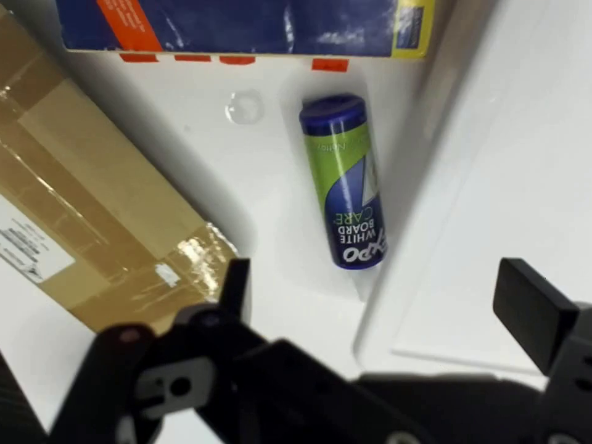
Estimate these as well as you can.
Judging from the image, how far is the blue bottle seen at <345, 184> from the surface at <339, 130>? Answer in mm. Around 46 millimeters, point to point.
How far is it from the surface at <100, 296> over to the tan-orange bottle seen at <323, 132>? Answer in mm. I don't see the tan-orange bottle anywhere in the frame.
